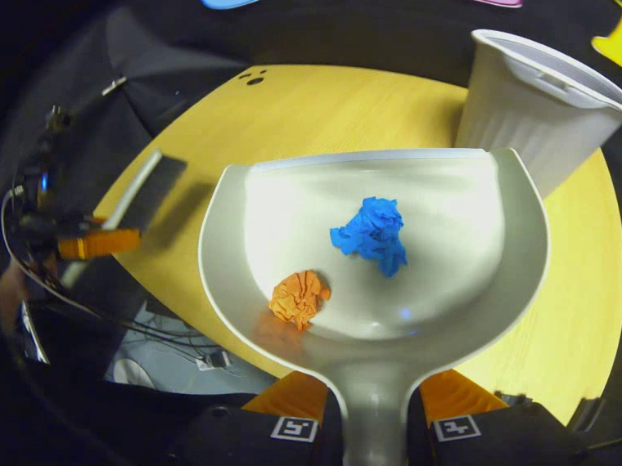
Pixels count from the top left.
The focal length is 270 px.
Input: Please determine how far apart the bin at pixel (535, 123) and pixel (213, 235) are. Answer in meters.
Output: 0.294 meters
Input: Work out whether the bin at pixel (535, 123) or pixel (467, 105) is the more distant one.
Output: Pixel (467, 105)
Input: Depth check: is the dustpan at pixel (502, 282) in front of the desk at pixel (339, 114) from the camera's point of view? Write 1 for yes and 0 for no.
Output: 1
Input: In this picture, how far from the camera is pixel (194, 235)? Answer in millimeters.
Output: 404 millimeters
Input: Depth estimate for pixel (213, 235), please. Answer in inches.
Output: 6.4 inches
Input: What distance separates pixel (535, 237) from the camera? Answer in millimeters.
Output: 98 millimeters
